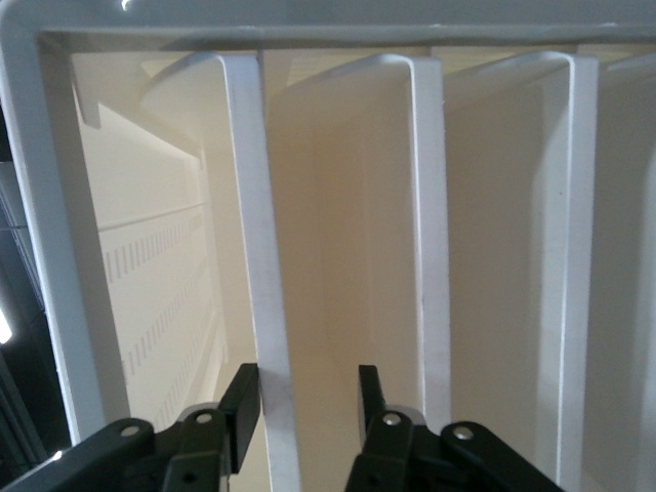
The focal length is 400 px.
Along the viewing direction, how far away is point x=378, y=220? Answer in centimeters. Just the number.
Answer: 21.7
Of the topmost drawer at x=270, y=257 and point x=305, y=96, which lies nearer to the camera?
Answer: topmost drawer at x=270, y=257
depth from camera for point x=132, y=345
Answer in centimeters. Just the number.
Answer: 19.4
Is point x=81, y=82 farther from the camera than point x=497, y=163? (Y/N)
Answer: N
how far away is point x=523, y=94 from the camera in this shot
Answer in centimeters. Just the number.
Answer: 18.4
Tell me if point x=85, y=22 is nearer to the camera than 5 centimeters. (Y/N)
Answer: N
